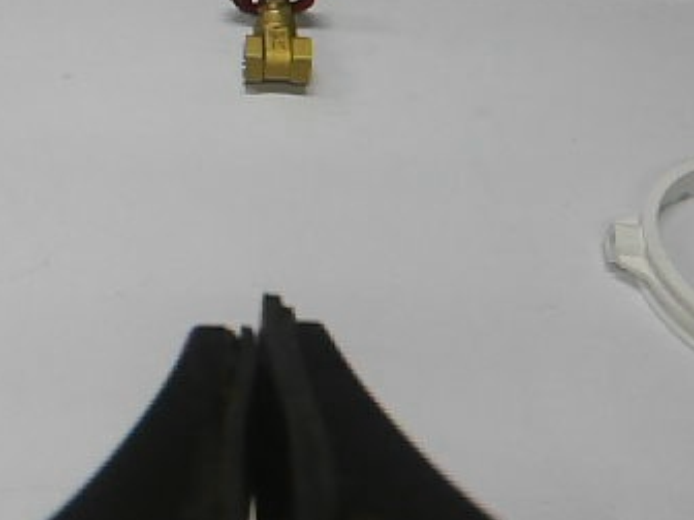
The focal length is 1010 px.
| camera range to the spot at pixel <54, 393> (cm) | 37.6 |
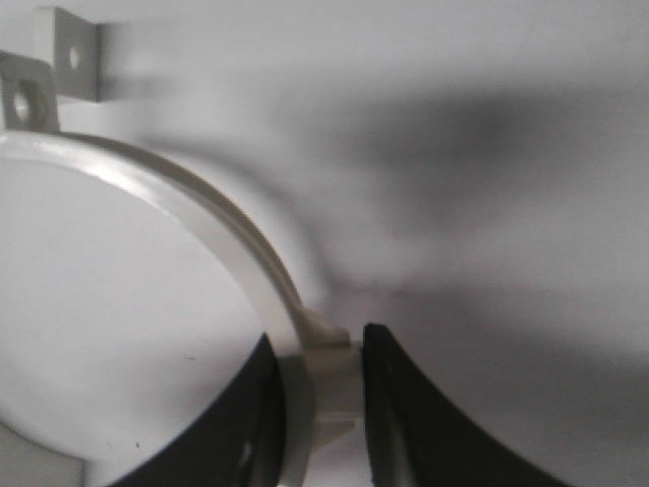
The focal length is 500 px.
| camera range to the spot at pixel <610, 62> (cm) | 13.1 |
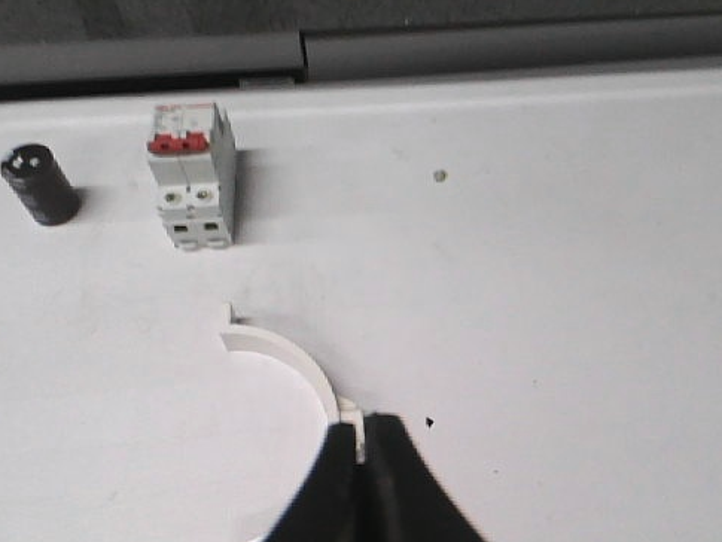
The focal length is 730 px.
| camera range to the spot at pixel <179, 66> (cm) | 50.6 |
